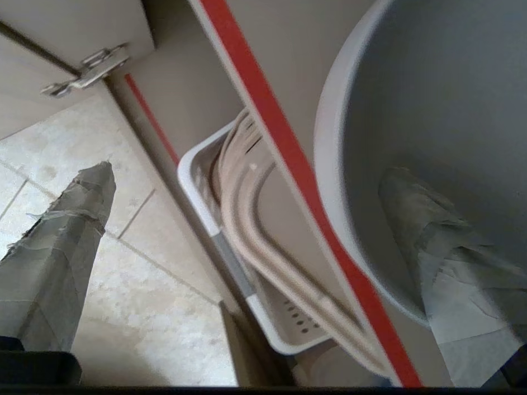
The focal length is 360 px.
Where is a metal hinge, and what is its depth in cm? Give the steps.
Location: (112, 57)
Endpoints: (46, 94), (126, 50)
Size in pixels = sqrt((126 - 46)^2 + (94 - 50)^2) = 91 px
Real size: about 10.8 cm
Depth = focal length * real size / size in pixels = 360 * 10.8 / 91 = 42.7 cm
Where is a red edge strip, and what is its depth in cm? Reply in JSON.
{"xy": [248, 68], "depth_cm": 14.7}
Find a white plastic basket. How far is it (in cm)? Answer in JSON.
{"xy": [293, 332], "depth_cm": 42.7}
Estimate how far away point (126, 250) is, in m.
0.660
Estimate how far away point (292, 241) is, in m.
0.263
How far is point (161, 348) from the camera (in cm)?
69.6
